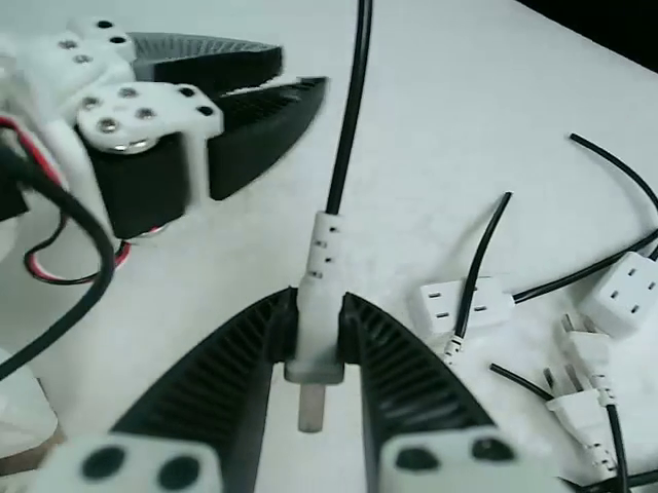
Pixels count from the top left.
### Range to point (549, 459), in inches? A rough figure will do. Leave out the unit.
9

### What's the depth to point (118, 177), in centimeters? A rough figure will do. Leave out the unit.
14

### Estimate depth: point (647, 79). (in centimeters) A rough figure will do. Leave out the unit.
40

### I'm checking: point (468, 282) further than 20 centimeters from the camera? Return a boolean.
True

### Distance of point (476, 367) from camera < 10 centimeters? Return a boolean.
False

